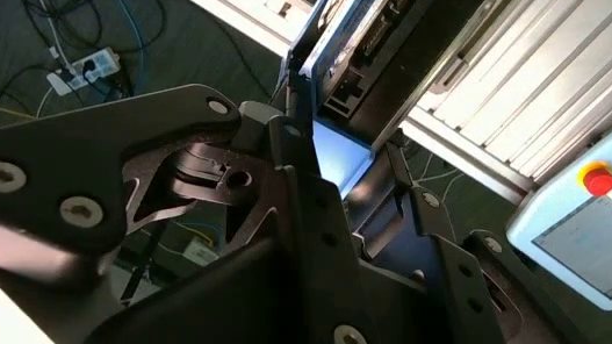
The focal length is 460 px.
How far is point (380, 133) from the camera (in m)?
0.136
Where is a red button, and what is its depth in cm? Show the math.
Position in the image: (600, 181)
Endpoints: (589, 192), (609, 171)
Apparent size = sqrt((609 - 589)**2 + (192 - 171)**2) = 29 px
Physical size ~ 2.9 cm
Depth = focal length * physical size / apparent size = 460 * 2.9 / 29 = 46.0 cm
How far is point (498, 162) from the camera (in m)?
0.547
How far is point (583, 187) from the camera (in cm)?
51.5
